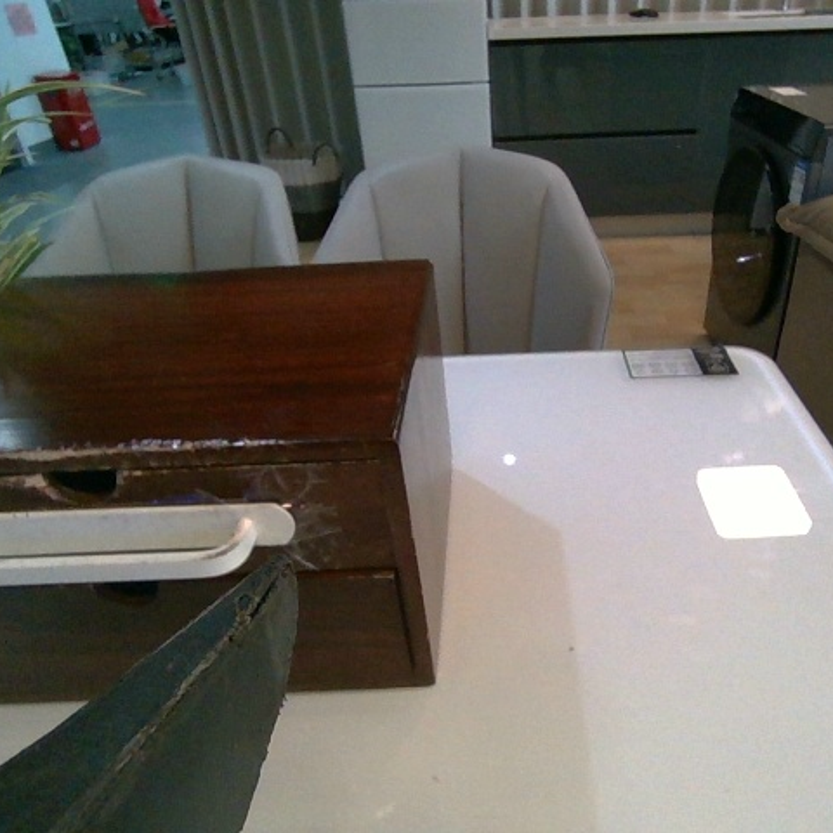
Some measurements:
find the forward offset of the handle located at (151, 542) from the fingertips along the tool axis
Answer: Around 21.5 centimetres
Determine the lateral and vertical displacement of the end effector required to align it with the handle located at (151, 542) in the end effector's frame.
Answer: Left: 21.0 centimetres, down: 17.3 centimetres
